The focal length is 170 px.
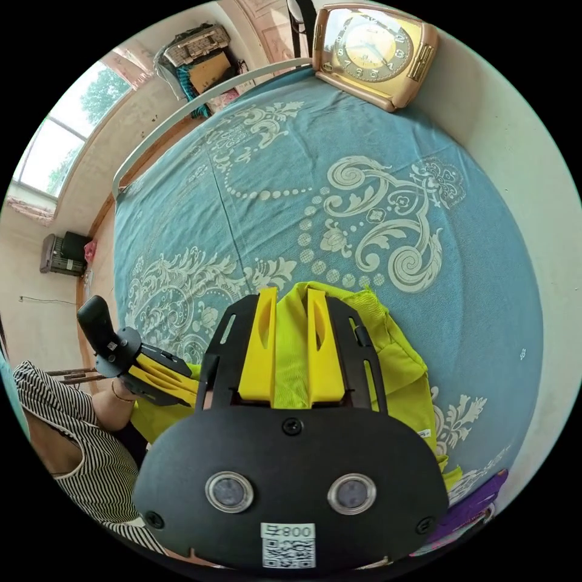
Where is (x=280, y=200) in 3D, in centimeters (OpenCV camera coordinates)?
(-2.3, -20.2, 33.0)

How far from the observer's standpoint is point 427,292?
0.816 feet

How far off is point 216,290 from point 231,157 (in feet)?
1.277

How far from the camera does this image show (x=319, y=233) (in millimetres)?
305

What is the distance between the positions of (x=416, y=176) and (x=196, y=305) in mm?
580

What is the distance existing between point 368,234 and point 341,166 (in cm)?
17.8

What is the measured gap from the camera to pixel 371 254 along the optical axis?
0.920ft

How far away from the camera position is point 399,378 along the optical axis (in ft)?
0.704

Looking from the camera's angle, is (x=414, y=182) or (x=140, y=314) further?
(x=140, y=314)

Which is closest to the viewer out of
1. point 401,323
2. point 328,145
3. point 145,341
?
point 401,323

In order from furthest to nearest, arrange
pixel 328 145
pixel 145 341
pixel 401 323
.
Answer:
1. pixel 145 341
2. pixel 328 145
3. pixel 401 323

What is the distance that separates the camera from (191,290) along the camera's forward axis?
359 mm

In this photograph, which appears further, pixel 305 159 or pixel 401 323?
pixel 305 159

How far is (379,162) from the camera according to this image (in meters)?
0.284

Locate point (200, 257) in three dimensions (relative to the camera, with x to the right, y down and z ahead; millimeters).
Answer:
(-214, -88, 361)

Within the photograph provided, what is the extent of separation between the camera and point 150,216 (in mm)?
433

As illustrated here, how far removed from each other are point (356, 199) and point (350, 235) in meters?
0.084

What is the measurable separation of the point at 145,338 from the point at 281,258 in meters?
0.466

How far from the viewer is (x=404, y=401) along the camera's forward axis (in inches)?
9.24

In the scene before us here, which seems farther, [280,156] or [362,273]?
[280,156]

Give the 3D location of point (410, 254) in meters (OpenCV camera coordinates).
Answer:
(0.217, -0.074, 0.262)

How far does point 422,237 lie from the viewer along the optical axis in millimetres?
256

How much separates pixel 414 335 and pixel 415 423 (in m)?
0.186
